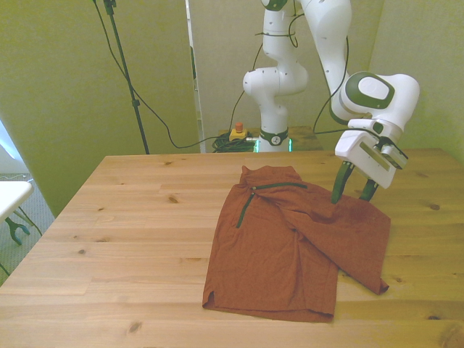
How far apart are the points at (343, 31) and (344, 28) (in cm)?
0.8
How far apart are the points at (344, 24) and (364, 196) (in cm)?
43.3
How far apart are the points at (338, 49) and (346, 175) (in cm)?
36.2
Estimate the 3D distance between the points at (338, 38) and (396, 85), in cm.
19.7
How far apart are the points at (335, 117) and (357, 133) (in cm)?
17.8
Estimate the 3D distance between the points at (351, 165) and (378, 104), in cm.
15.4
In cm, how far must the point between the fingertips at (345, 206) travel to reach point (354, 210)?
4.0
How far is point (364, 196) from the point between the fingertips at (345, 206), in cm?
6.0
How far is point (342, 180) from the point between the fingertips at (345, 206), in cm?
7.3
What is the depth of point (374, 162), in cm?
67.2
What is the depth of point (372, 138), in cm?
63.9
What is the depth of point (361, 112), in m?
0.700
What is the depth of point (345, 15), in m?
0.694
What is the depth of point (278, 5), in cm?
80.2
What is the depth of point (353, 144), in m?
0.625
